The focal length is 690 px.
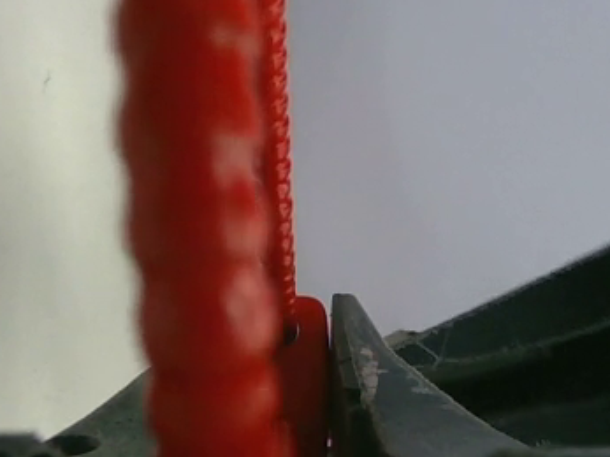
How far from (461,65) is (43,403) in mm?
569

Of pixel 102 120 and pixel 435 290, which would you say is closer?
pixel 102 120

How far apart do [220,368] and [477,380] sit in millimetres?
131

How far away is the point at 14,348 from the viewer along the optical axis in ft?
1.104

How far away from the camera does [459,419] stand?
8.4 centimetres

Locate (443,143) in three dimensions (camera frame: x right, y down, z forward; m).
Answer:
(0.152, -0.094, 0.753)

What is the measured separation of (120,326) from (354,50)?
461mm

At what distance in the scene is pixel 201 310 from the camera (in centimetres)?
6.1

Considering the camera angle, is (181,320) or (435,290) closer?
(181,320)

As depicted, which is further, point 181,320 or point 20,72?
point 20,72

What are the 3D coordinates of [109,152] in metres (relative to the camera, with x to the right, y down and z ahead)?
(-0.130, -0.051, 0.455)

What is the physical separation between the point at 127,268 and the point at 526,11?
52.3 centimetres

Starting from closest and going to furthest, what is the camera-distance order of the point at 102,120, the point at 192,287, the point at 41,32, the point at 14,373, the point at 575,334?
the point at 192,287 < the point at 575,334 < the point at 14,373 < the point at 41,32 < the point at 102,120

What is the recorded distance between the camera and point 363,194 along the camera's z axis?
0.770 metres

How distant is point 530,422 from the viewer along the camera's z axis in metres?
0.175

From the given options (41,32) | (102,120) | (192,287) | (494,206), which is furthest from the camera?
(494,206)

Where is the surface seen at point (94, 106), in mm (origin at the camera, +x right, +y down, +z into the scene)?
(-137, -79, 440)

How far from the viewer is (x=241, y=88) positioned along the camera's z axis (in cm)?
6.1

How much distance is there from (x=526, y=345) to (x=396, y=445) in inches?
4.60

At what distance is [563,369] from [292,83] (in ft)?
2.127

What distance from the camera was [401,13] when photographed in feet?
2.516

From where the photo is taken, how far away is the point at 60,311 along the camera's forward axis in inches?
14.95

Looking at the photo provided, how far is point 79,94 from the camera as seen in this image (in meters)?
0.424
